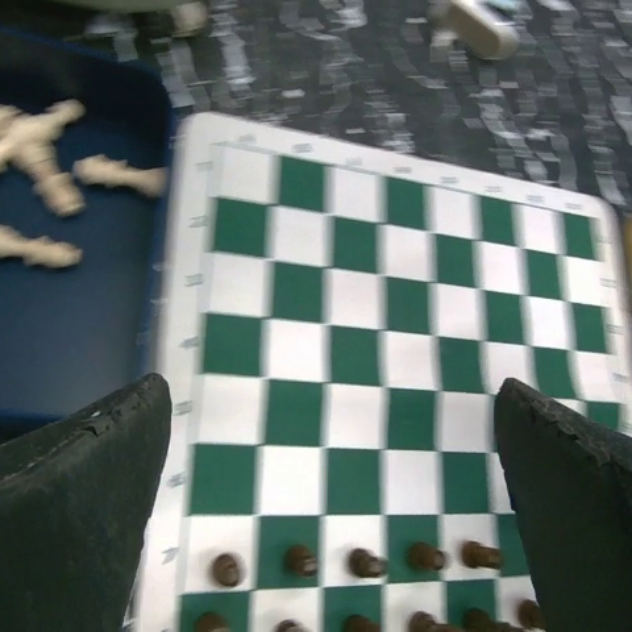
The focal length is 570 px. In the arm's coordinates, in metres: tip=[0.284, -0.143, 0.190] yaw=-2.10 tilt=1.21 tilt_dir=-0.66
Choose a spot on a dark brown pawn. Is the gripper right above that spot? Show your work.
Dark brown pawn: pixel (368, 565)
Spot straight below the gripper: (222, 448)
Gap right in the picture ≈ 0.078 m
Gap up in the picture ≈ -0.059 m
Picture right, in the arm's axes = (cos(yaw), sin(yaw)) = (cos(-2.10), sin(-2.10)) = (-0.505, -0.863)
Picture up, in the arm's axes = (-sin(yaw), cos(yaw)) = (0.863, -0.505)
Move = gap right × picture right + gap up × picture up = 0.078 × (-0.505, -0.863) + (-0.059) × (0.863, -0.505) = (-0.090, -0.038) m
Goal = tip + move = (0.284, -0.143) + (-0.090, -0.038) = (0.194, -0.181) m
Length of the move = √((-0.090)² + (-0.038)²) = 0.098 m
Lined up (within 0.02 m)? 0.098 ≥ 0.02, so no
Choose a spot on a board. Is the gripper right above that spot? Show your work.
Board: pixel (390, 279)
Spot straight below the gripper: (222, 448)
Gap right in the picture ≈ 0.101 m
Gap up in the picture ≈ 0.111 m
Picture right, in the arm's axes = (cos(yaw), sin(yaw)) = (cos(-2.10), sin(-2.10)) = (-0.505, -0.863)
Picture up, in the arm's axes = (-sin(yaw), cos(yaw)) = (0.863, -0.505)
Move = gap right × picture right + gap up × picture up = 0.101 × (-0.505, -0.863) + 0.111 × (0.863, -0.505) = (0.045, -0.143) m
Goal = tip + move = (0.284, -0.143) + (0.045, -0.143) = (0.329, -0.286) m
Length of the move = √(0.045² + (-0.143)²) = 0.150 m
Lined up (within 0.02 m)? 0.150 ≥ 0.02, so no
